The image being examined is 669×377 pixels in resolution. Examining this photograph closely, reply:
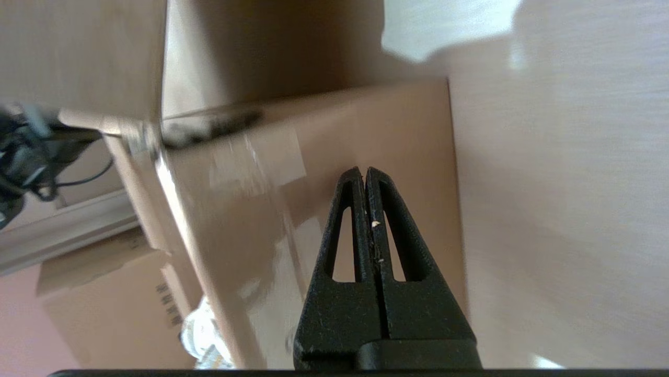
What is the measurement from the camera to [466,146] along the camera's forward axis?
17.7cm

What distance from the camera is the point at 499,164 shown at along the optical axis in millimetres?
167

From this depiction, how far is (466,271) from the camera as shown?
203mm

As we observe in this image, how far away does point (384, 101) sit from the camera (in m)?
0.155

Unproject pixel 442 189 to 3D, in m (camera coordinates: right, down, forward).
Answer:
(0.058, -0.001, 0.186)

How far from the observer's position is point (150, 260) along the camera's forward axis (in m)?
1.099

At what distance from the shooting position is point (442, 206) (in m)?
0.188

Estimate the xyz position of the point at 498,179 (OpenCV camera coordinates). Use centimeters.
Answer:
(8.1, -0.6, 16.9)

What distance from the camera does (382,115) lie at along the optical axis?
0.511 ft

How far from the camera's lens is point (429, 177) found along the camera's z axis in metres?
0.179

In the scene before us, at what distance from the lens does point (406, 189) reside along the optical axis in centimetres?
17.0
